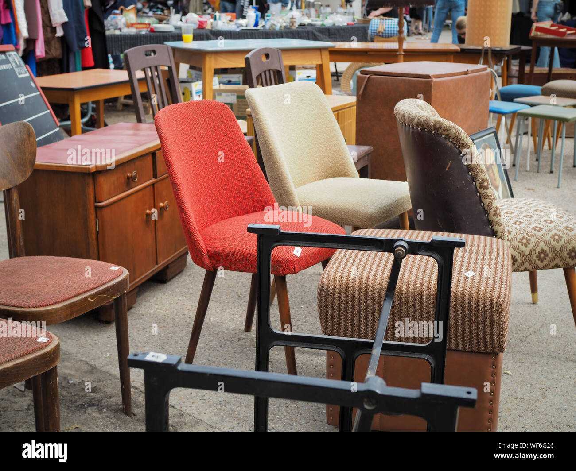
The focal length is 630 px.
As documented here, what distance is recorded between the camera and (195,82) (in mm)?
4793

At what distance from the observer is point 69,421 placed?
1.89 meters

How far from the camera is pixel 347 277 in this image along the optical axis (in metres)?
1.67

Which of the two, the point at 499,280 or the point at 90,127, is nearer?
the point at 499,280

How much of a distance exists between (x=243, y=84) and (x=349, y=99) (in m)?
2.39

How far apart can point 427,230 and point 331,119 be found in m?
0.91

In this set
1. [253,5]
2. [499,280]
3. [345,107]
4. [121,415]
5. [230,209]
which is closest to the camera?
[499,280]

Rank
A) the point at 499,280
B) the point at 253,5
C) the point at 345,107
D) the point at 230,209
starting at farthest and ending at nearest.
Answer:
the point at 253,5 → the point at 345,107 → the point at 230,209 → the point at 499,280

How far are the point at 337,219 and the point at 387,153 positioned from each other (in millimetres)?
1096

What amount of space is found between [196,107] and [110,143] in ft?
1.84

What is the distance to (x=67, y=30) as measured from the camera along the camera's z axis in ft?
19.0

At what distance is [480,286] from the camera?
159 cm

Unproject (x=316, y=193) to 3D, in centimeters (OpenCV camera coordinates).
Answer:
(12, -18, 261)

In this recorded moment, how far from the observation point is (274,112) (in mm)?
2615

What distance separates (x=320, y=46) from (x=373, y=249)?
385cm

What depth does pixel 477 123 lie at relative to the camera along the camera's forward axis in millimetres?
3516

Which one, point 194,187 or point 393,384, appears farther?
point 194,187

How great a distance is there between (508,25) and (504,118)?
125 cm

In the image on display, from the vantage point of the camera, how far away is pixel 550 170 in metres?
5.07

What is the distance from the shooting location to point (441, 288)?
4.08ft

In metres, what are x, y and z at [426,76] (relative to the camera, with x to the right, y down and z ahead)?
(0.70, -0.80, 3.17)

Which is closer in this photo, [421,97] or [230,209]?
[230,209]

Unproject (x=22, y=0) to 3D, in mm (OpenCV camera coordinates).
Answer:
(-2189, -1937, 5199)
